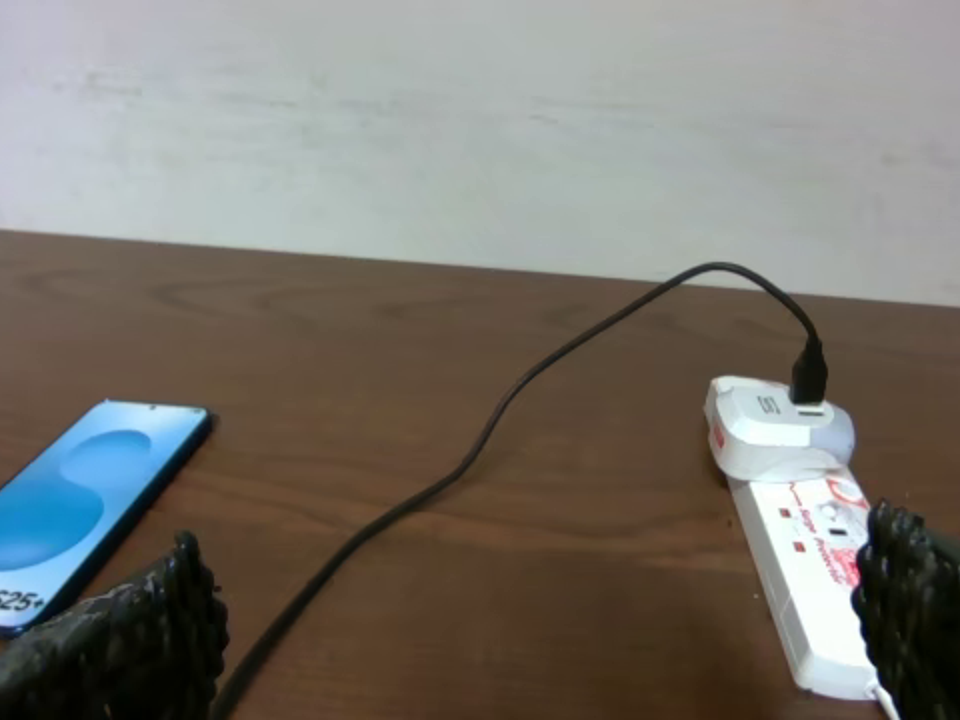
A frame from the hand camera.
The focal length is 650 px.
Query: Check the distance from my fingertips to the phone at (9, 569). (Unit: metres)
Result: roughly 0.304 m
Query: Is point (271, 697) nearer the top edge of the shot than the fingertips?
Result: no
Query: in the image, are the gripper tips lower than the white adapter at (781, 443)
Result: yes
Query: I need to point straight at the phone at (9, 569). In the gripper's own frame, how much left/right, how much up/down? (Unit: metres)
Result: 0.229 m left, then 0.134 m down
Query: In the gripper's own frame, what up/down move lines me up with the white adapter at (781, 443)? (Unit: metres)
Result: 0.104 m down
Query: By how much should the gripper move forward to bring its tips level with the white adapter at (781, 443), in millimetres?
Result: roughly 209 mm
